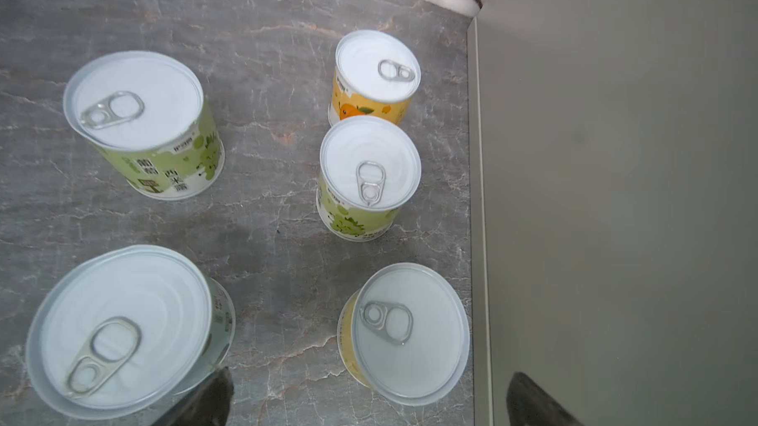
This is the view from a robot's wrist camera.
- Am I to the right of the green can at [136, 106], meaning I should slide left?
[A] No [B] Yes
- [B] Yes
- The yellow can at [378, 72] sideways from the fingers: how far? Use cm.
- Right: 1.3 cm
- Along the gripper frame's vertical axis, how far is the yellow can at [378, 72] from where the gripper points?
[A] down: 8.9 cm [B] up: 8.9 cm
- [B] up: 8.9 cm
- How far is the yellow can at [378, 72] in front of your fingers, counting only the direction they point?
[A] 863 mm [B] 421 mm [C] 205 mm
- [C] 205 mm
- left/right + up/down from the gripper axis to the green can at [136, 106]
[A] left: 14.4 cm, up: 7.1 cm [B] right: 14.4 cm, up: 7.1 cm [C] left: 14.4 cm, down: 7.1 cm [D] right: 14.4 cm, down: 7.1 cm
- [A] left: 14.4 cm, up: 7.1 cm
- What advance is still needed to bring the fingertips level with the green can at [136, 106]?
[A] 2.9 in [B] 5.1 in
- [B] 5.1 in
